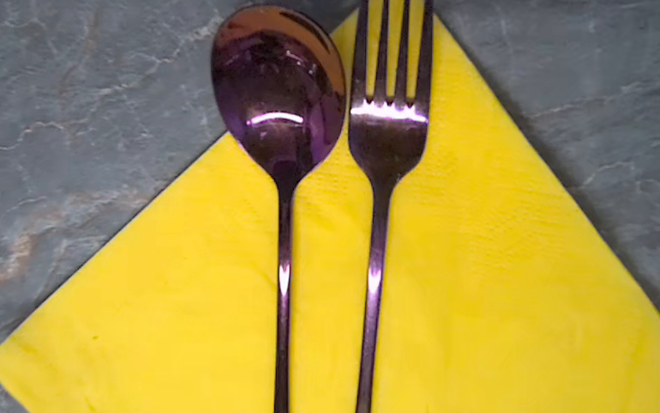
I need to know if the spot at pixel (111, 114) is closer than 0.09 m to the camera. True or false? false
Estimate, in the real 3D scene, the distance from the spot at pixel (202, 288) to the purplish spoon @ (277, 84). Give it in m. My estimate is 0.082 m.
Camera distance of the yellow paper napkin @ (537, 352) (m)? That's 0.194 m.
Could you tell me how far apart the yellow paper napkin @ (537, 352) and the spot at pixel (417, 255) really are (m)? Close to 0.049 m.
